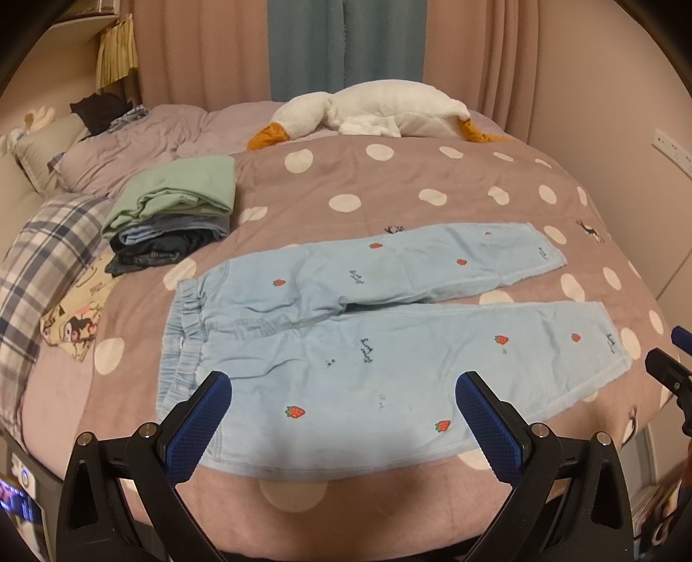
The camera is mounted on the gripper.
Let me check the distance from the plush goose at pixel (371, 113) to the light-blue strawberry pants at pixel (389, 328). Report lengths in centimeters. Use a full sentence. The distance from the plush goose at pixel (371, 113) to the light-blue strawberry pants at pixel (389, 328) is 71.6 cm.
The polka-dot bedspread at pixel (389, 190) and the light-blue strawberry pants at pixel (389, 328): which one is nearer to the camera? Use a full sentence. Of the polka-dot bedspread at pixel (389, 190) and the light-blue strawberry pants at pixel (389, 328), nearest the camera position is the light-blue strawberry pants.
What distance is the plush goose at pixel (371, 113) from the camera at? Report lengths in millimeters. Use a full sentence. Measured from the camera, the plush goose at pixel (371, 113) is 689 mm away.
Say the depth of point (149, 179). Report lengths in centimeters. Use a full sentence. Seen from the camera, point (149, 179) lies at a depth of 36.3 cm.
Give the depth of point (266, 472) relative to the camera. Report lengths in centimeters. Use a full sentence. The distance between the lens and point (266, 472) is 20.9 cm.
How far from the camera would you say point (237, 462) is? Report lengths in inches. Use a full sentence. From where the picture was taken, point (237, 462) is about 8.4 in away.
